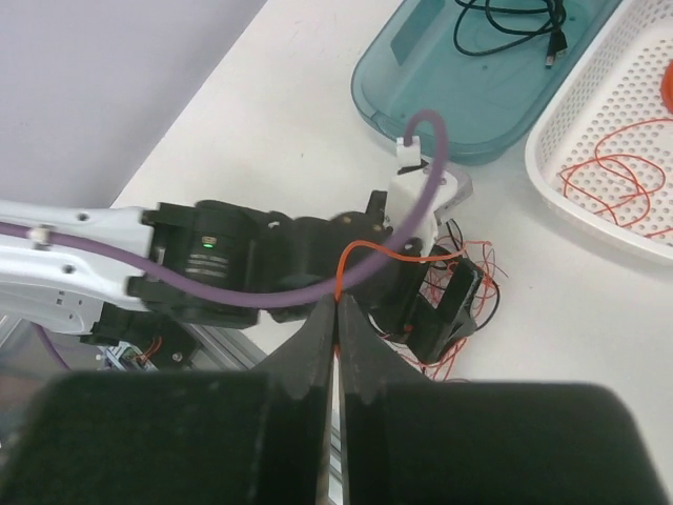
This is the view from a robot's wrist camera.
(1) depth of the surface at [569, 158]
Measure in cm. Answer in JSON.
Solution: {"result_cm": 51.3}
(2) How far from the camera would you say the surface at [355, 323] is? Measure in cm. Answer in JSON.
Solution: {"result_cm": 11.0}
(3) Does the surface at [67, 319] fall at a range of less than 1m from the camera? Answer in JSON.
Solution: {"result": true}
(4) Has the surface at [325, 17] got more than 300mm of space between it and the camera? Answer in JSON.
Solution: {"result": true}
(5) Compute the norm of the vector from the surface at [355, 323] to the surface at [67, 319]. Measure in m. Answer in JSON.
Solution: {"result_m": 0.470}
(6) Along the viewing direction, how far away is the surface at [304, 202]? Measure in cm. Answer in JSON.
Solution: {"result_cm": 62.3}
